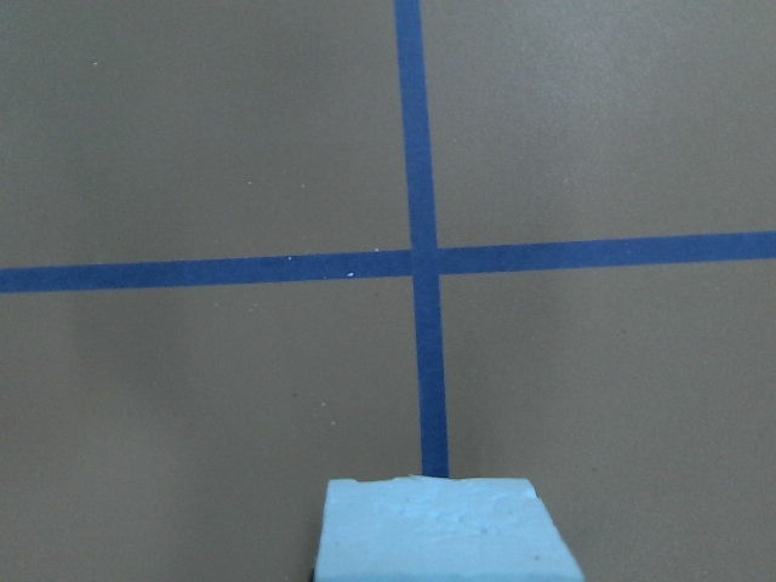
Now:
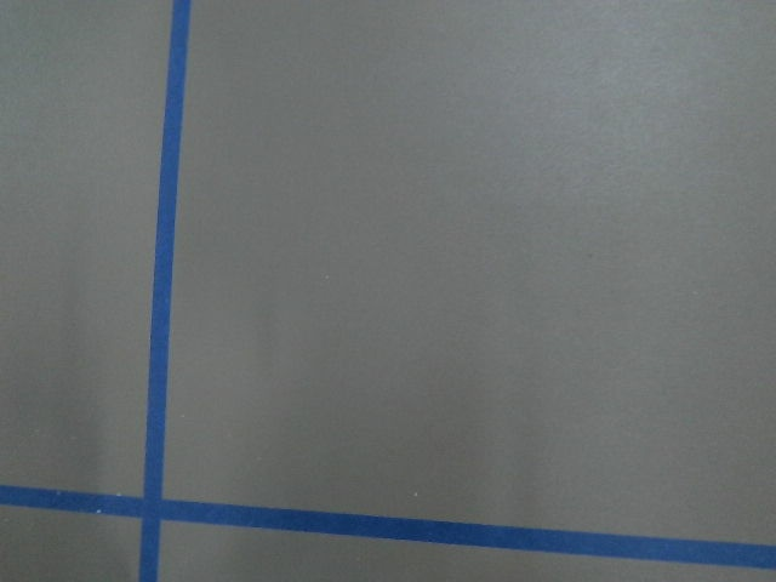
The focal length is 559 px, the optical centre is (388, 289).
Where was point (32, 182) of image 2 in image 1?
out of view
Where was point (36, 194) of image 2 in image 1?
out of view
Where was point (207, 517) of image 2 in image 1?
[501, 266]
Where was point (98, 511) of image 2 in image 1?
[348, 277]
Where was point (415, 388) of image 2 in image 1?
[758, 76]
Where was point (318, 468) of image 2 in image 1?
[643, 187]
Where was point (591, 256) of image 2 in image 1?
out of view
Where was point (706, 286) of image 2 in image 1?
out of view
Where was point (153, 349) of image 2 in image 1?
[401, 65]
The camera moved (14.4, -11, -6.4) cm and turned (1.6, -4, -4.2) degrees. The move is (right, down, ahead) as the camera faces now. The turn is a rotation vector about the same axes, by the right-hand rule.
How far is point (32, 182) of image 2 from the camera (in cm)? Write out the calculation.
Same point in image 1: out of view, so can't triangulate
Depth by eye ≈ 29.9 cm
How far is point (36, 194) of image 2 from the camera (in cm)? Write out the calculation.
Same point in image 1: out of view, so can't triangulate
Depth by eye ≈ 29.8 cm
